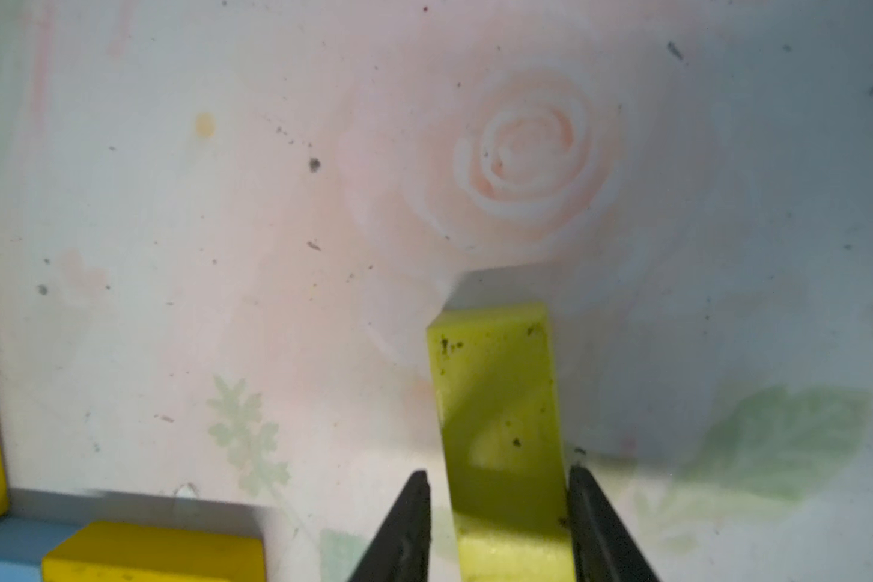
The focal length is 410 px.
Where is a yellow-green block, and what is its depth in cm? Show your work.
Pixel: (494, 381)
Edge pixels: (446, 464), (562, 451)
Size in pixels = √((562 - 446)² + (464 - 451)²) = 117 px
Real size ≈ 2.5 cm
Depth = focal length · real size / size in pixels = 410 · 2.5 / 117 = 8.8 cm
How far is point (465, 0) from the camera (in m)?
0.099
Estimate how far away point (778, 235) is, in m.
0.097
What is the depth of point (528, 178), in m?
0.102
